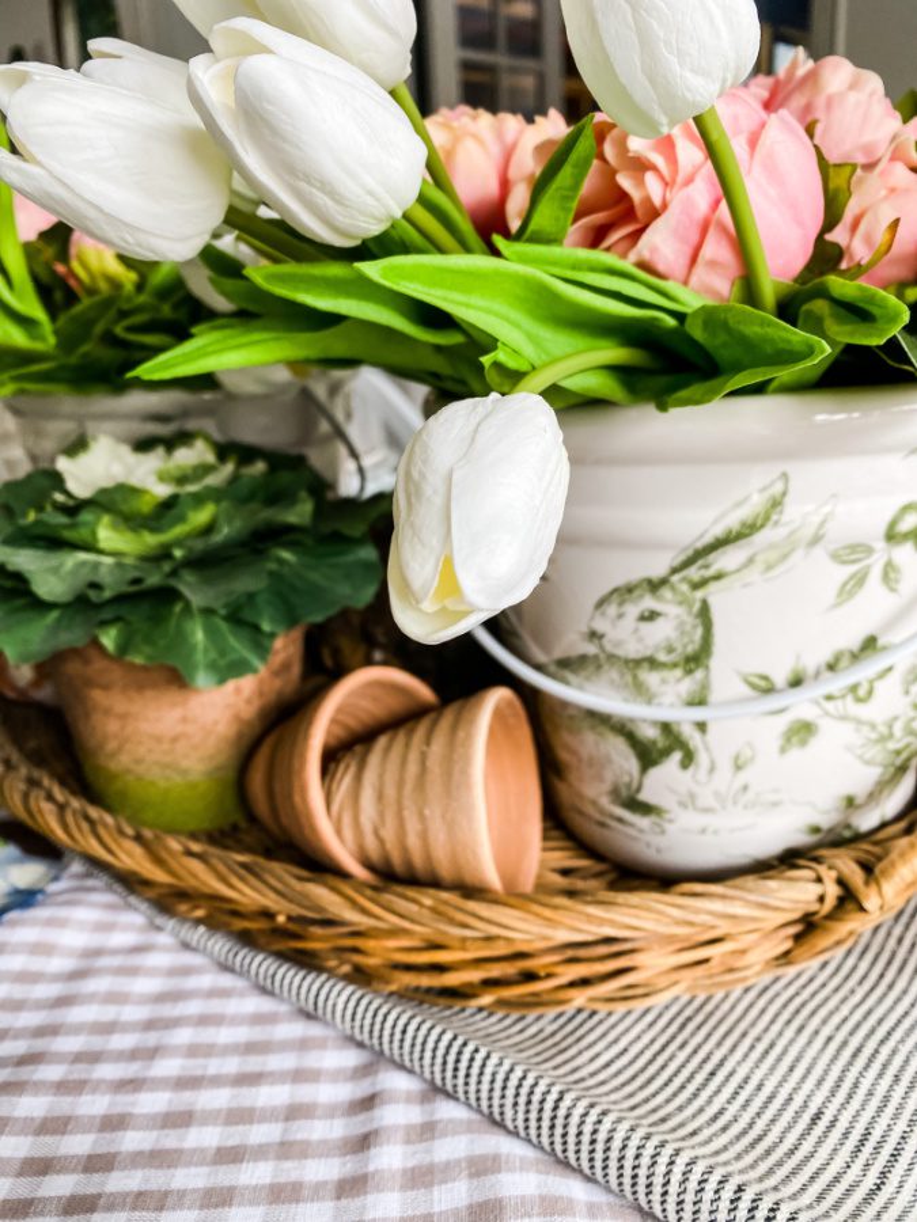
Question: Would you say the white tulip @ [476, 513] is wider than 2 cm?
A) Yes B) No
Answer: A)

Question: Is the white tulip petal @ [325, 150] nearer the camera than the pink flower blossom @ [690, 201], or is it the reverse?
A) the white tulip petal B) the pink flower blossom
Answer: A)

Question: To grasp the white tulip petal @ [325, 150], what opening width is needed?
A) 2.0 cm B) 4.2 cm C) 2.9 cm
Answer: B)

